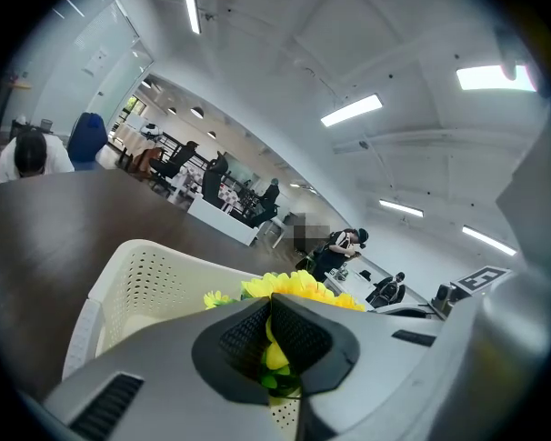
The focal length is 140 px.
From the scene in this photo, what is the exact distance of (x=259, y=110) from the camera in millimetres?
2760

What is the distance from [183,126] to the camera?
436.3 cm

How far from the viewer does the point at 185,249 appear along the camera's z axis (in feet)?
1.171

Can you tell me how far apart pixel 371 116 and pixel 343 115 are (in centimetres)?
93.6

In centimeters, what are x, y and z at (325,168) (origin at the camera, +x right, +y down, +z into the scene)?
(145.0, -149.7, 369.5)

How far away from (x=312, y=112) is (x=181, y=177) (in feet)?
10.510

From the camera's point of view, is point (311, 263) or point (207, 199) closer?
point (207, 199)

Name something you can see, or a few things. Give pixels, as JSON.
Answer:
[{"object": "sunflowers", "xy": [301, 285]}, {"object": "basket", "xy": [136, 274]}]

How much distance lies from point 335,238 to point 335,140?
9.647 feet

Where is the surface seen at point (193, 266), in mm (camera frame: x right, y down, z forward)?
(-104, 58, 152)

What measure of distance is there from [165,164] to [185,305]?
9.386 ft

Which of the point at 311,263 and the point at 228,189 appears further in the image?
the point at 228,189

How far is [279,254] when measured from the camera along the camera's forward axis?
372.9 cm

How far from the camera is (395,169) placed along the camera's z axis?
2.484 m

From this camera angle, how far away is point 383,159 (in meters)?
2.545

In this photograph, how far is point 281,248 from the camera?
440.8cm

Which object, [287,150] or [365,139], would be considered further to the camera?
[287,150]

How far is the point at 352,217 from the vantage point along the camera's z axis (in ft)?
14.802
